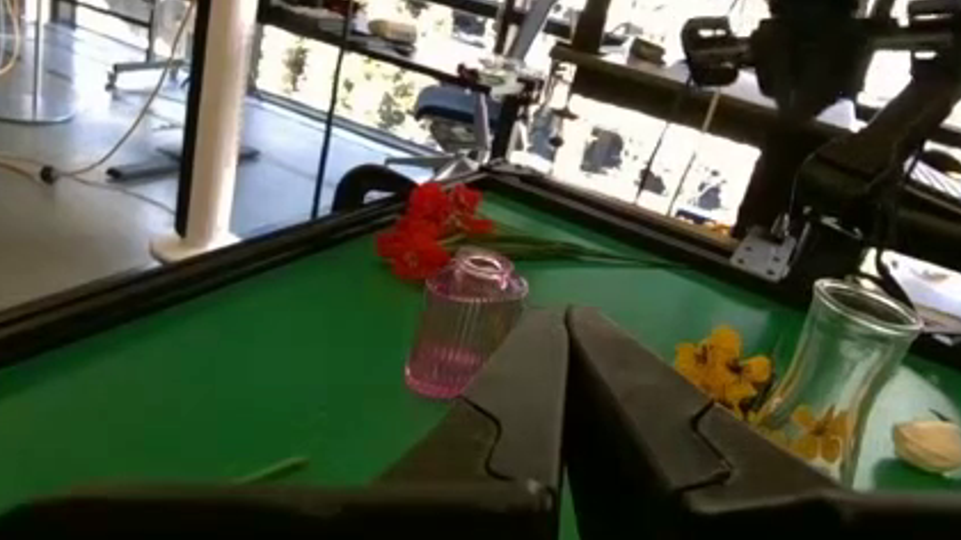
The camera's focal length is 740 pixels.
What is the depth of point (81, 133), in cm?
304.0
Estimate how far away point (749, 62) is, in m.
0.542
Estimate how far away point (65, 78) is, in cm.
364.0
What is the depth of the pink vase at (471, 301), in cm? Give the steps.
Physical span ≈ 9.5 cm
Opposite edges: (408, 383), (507, 257)
Apparent span = sqrt((507 - 408)^2 + (383 - 257)^2) = 160 px
Distance from the camera = focal length * physical span / apparent span = 740 * 9.5 / 160 = 43.9 cm
